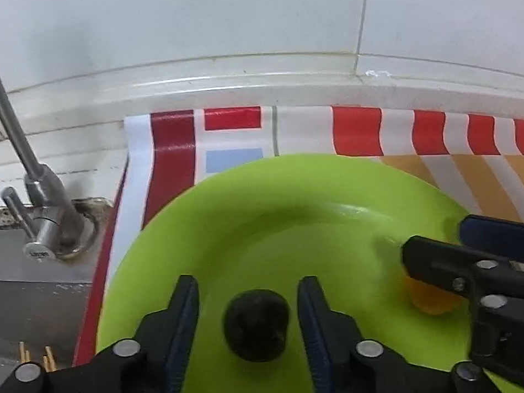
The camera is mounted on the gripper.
Imagine wiping the image blank with a sideways stroke beginning at the right border. Does the orange at pixel x=431, y=302 vanish ahead of the centre point? Format: JSON
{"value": "yes"}
Tap the orange at pixel x=431, y=302 on its left side, camera view. Does the orange at pixel x=431, y=302 end up farther or closer, relative to the small dark round fruit at pixel x=256, y=327? Format: JSON
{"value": "farther"}
